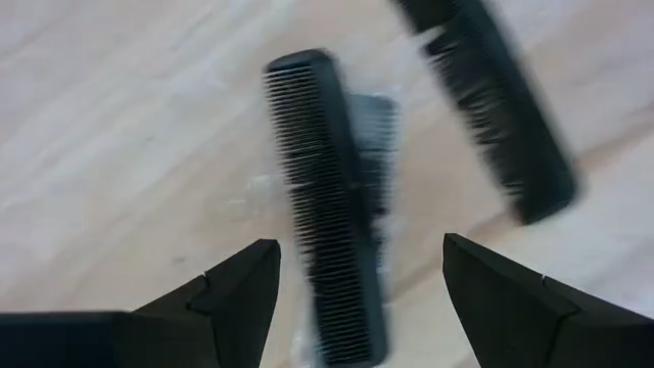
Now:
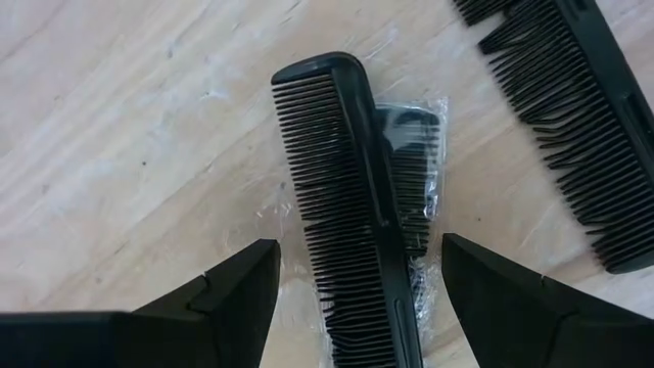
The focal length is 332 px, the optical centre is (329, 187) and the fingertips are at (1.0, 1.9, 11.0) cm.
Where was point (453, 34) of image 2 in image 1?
[405, 39]
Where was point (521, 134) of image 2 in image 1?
[455, 117]
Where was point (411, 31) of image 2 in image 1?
[374, 35]
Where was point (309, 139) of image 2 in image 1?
[293, 118]
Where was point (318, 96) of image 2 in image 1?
[302, 83]
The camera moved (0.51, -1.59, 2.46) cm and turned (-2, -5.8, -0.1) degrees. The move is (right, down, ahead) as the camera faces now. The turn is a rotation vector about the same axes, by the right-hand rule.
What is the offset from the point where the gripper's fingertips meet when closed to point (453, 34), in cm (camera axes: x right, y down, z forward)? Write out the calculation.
Match in image 1: (405, 39)
Lens distortion: small, but the point shifts too little to triangulate reliably
Estimated depth: about 9.4 cm
Right of the camera = (x - centre x) * depth / focal length = (453 - 329) * 9.4 / 332 = 3.5 cm
Down from the camera = (y - centre y) * depth / focal length = (34 - 187) * 9.4 / 332 = -4.3 cm
Offset = (right, down, depth) - fingertips = (3.5, -4.3, 9.4) - (1.0, 1.9, 11.0) = (2.5, -6.2, -1.6) cm
Between the fingers? no
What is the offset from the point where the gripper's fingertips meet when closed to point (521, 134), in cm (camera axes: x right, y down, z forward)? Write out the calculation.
Match in image 1: (455, 117)
Lens distortion: small
With the camera's turn undone = (455, 117) rotated by (2, 5.8, 0.1) degrees = (497, 102)
Disparity in y = 102 - 134 = -32 px
Pixels from centre = 102 - 187 = -85 px
Depth = (focal length * move down - pixels from centre * move ahead) / disparity = (332 * (-1.59) - (-85) * 2.46) / (-32) = (-527.88 - (-209.1)) / (-32) = -318.78 / (-32) = 10.0 cm
Right of the camera = (x - centre x) * depth / focal length = (521 - 329) * 10.0 / 332 = 5.8 cm
Down from the camera = (y - centre y) * depth / focal length = (134 - 187) * 10.0 / 332 = -1.6 cm
Offset = (right, down, depth) - fingertips = (5.8, -1.6, 10.0) - (1.0, 1.9, 11.0) = (4.8, -3.5, -1.0) cm
Between the fingers? no
